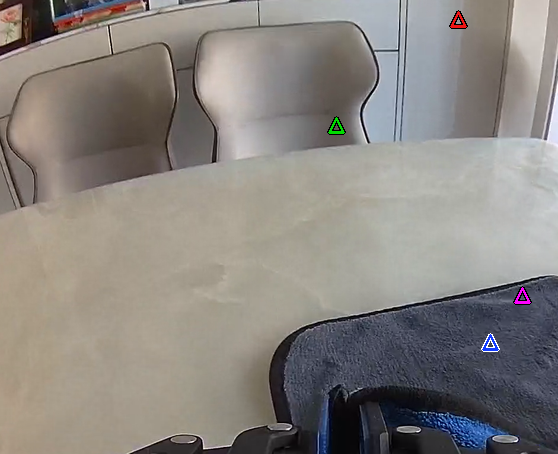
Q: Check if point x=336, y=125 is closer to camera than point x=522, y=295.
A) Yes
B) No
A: B
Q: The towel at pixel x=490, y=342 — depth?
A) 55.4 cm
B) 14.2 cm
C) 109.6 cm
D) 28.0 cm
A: D
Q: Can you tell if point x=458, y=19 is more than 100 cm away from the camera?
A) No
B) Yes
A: B
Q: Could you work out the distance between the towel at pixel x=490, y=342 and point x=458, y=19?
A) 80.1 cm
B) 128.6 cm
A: B
